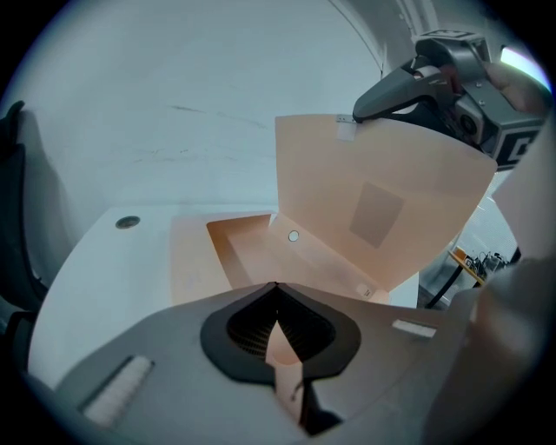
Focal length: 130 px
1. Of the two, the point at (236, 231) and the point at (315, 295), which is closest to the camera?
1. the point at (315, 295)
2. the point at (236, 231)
1
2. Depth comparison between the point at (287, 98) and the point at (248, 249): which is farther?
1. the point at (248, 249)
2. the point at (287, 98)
2
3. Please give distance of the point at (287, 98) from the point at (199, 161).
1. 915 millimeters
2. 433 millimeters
2
